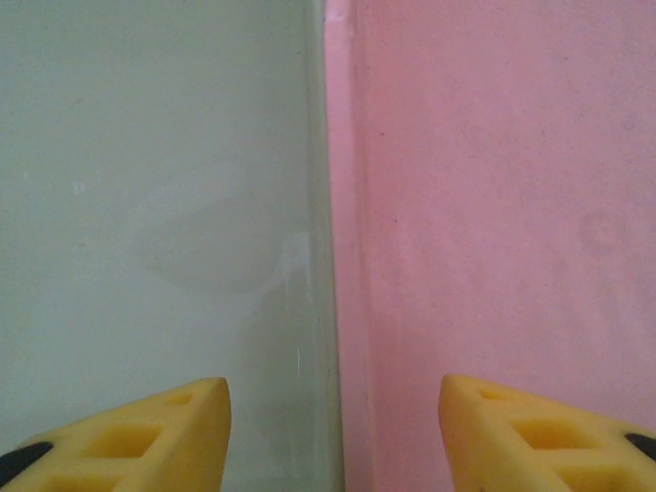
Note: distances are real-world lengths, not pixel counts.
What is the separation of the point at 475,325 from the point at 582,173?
75 millimetres

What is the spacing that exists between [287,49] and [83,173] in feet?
0.323

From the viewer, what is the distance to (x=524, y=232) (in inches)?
6.21

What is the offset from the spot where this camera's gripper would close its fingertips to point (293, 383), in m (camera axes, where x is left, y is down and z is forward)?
(0.015, 0.020, 0.062)

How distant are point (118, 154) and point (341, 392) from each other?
140 mm

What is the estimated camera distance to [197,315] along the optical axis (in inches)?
6.24

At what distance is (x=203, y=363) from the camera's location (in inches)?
6.18

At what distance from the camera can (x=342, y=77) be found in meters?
0.082

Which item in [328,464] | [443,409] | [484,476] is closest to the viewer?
[484,476]

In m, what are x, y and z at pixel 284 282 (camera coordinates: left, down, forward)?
(0.019, 0.016, 0.158)

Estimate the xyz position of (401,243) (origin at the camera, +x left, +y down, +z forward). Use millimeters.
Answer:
(-27, 0, 158)

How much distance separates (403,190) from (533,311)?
0.227 ft

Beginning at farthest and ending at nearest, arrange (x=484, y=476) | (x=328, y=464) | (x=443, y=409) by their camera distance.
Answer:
(x=328, y=464), (x=443, y=409), (x=484, y=476)

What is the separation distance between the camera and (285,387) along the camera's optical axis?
155mm

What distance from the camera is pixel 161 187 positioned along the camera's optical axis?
16.3 centimetres

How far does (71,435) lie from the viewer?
6.7 centimetres

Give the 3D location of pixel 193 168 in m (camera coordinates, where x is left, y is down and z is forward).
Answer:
(0.057, -0.030, 0.163)

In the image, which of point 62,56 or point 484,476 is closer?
point 484,476

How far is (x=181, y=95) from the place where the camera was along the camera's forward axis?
0.543 feet

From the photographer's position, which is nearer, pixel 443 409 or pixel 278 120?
pixel 443 409

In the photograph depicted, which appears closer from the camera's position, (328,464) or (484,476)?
(484,476)

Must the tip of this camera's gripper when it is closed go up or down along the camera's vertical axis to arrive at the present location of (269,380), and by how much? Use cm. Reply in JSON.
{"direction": "down", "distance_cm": 1.9}

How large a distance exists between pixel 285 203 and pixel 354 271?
0.283 feet

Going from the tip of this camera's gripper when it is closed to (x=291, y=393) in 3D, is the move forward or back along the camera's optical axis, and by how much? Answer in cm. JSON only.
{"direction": "forward", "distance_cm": 6.1}

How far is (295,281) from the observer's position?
0.158 meters

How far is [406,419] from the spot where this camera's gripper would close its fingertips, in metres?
0.073

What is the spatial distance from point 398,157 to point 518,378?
0.098m
